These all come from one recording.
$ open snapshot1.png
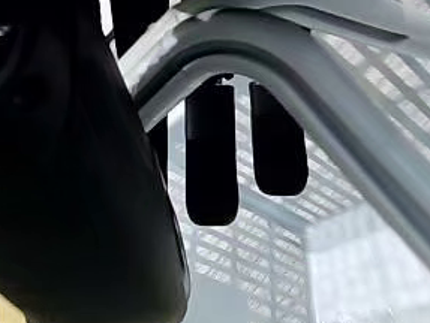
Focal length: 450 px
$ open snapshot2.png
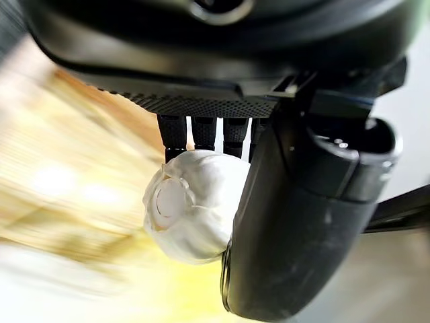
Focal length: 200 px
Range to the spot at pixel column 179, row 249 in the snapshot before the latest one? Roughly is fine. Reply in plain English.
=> Around 8 cm.
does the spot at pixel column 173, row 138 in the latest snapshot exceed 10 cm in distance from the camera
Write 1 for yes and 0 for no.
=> 1
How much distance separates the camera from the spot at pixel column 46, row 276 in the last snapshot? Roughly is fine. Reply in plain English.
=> That's 11 cm.
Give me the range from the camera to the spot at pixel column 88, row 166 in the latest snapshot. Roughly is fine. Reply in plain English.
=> 16 cm from the camera.
